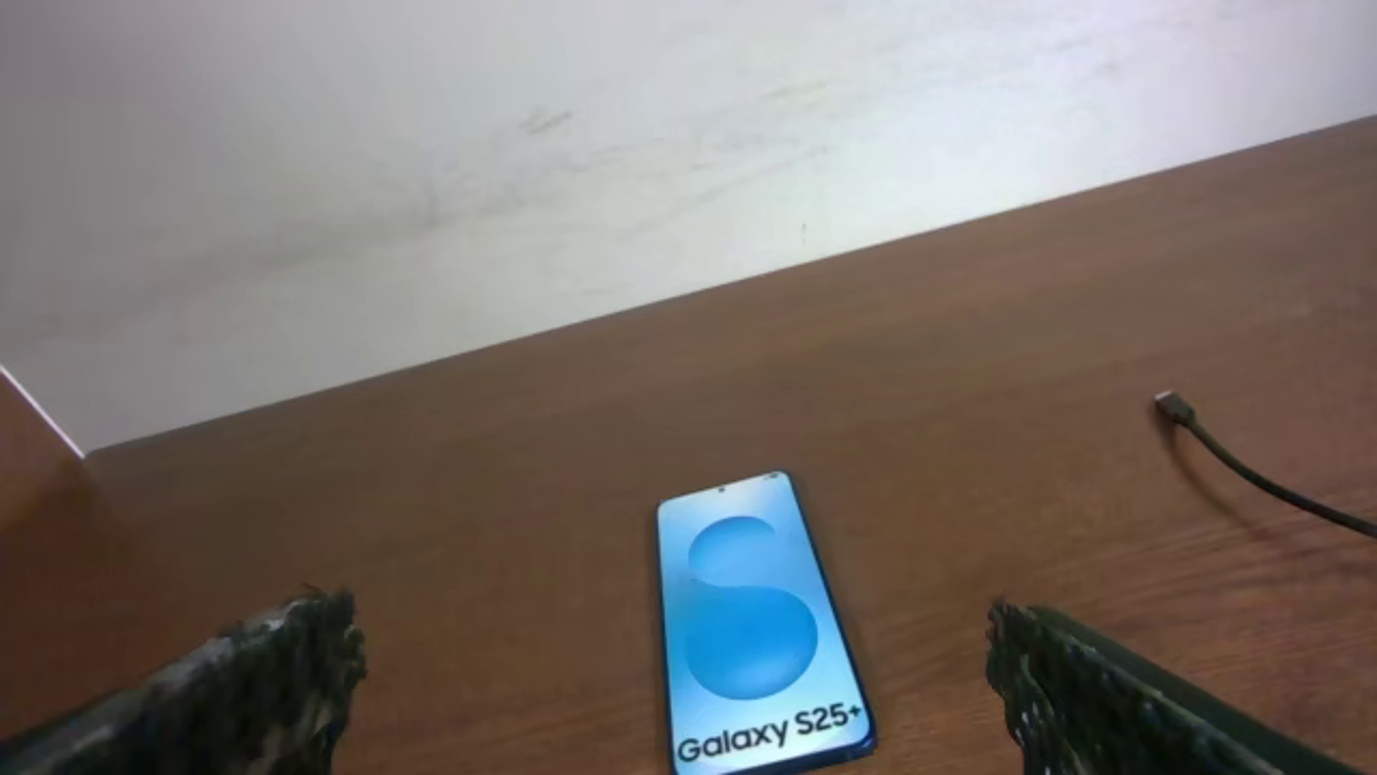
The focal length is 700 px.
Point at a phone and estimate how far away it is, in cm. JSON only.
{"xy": [767, 692], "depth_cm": 26.8}
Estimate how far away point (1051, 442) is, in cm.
35.7
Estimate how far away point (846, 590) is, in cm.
31.0
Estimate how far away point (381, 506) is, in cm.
45.7
